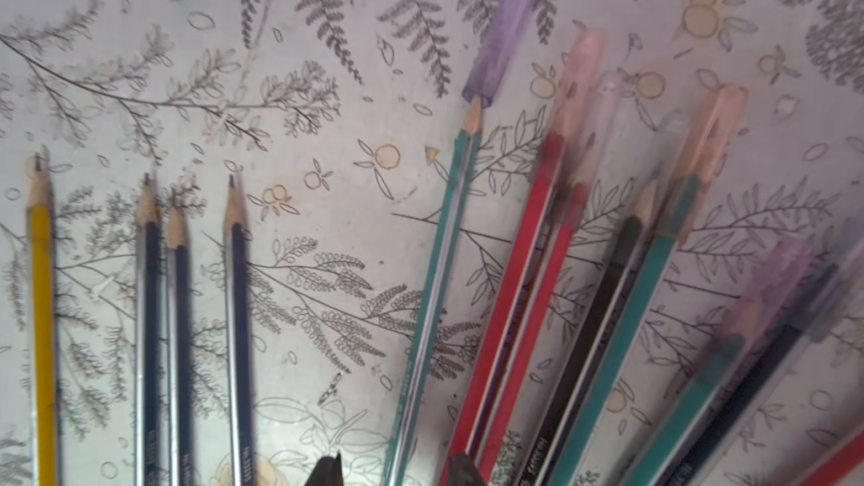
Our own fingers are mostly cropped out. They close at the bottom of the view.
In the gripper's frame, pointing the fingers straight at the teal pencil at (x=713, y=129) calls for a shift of 4 in to the right and 3 in up.
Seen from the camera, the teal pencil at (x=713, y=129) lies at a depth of 4 in.
